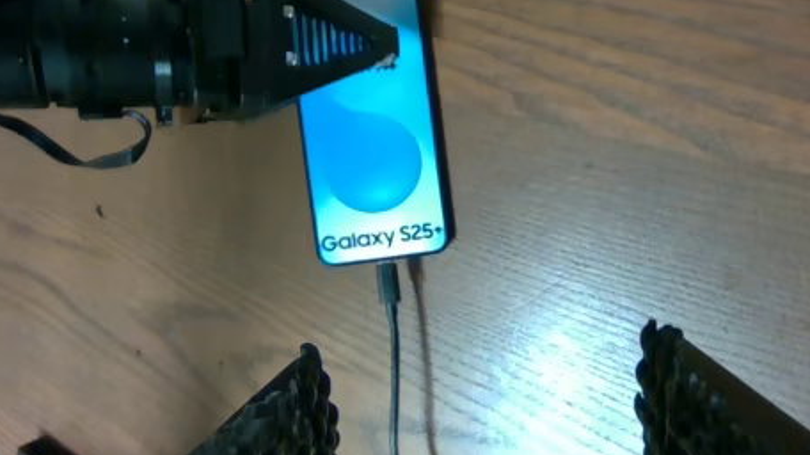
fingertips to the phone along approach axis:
9.2 in
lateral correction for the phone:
left
